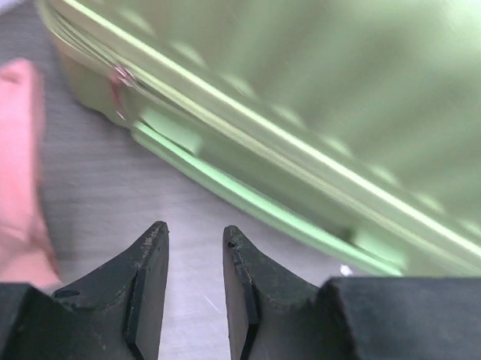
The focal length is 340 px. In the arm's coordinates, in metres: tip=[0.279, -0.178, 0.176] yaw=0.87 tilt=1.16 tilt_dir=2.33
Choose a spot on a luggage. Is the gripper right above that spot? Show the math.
Luggage: pixel (337, 109)
Spot straight below the gripper: (152, 258)
Offset right in the image ≈ 0.063 m
Offset up in the image ≈ 0.056 m
Image right, in the arm's axes = (cos(yaw), sin(yaw)) = (cos(0.87), sin(0.87)) = (0.645, 0.764)
Image up, in the arm's axes = (-sin(yaw), cos(yaw)) = (-0.764, 0.645)
Move = offset right · image right + offset up · image up = 0.063 · (0.645, 0.764) + 0.056 · (-0.764, 0.645) = (-0.002, 0.084) m
Target = tip + move = (0.279, -0.178) + (-0.002, 0.084) = (0.277, -0.094) m
Distance to move = √((-0.002)² + 0.084²) = 0.084 m
Lined up (within 0.02 m)? 0.084 ≥ 0.02, so no
